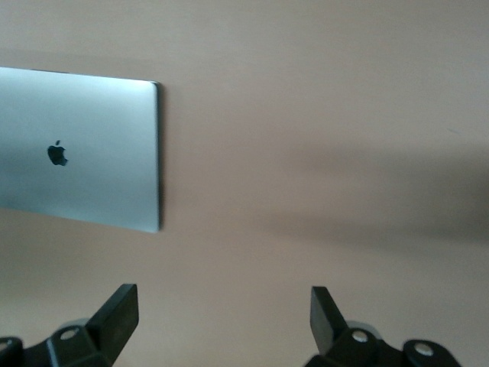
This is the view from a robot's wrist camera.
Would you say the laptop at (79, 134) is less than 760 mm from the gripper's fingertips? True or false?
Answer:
true
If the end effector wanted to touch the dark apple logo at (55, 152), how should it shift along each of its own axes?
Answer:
left: 260 mm, up: 76 mm, forward: 268 mm
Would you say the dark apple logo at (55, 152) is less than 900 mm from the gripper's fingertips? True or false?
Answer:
true
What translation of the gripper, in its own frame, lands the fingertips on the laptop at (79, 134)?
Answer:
left: 217 mm, up: 101 mm, forward: 256 mm
